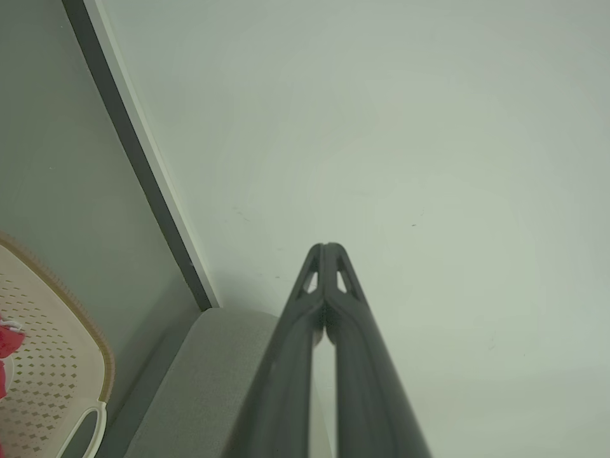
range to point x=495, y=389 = 0.82m
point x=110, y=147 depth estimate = 0.64m
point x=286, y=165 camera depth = 0.61m
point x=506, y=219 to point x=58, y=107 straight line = 0.86m
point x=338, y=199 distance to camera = 0.63m
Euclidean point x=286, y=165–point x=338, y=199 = 0.13m
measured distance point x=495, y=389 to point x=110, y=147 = 1.16m
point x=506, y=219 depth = 0.61m
